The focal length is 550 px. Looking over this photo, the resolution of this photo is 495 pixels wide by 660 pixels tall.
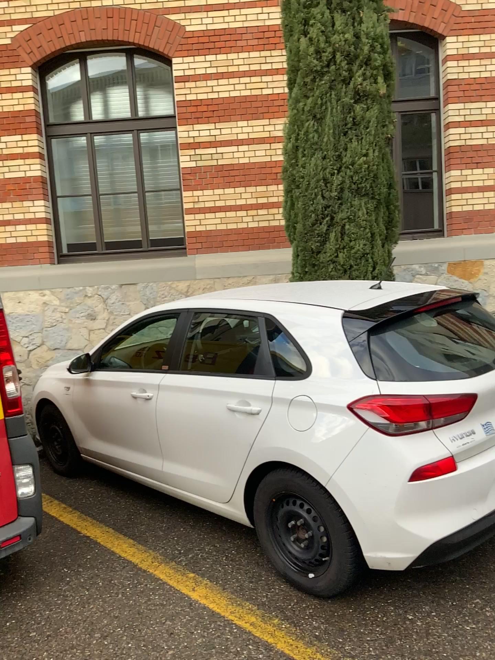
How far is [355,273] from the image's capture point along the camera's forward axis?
493 centimetres

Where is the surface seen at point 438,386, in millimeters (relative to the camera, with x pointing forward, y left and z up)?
(2402, -839, -280)

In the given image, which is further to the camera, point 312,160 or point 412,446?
point 312,160

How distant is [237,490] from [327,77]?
359 centimetres

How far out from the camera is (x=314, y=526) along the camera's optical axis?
259cm

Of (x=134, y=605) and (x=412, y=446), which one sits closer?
(x=412, y=446)

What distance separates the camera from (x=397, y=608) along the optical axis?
98.4 inches

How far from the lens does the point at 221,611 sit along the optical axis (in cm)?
258

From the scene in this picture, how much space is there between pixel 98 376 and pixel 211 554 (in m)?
1.53

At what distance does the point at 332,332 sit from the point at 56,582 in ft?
6.52

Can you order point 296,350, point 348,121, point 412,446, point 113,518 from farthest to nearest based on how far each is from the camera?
1. point 348,121
2. point 113,518
3. point 296,350
4. point 412,446

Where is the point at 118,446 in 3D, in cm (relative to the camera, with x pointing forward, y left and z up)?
(390, 91, -87)

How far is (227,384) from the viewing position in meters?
3.00

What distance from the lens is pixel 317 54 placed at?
4.75 meters

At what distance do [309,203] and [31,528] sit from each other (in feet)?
11.3

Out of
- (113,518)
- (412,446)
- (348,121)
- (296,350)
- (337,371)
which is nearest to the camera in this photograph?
(412,446)

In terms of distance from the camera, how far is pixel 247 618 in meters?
2.51

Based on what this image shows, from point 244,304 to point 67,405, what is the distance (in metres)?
2.05

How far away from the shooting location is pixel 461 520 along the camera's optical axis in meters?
2.32

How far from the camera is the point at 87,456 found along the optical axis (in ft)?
14.0

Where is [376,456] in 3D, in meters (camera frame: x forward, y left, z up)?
(2.35, -0.56, -0.57)

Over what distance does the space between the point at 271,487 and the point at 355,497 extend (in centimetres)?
52
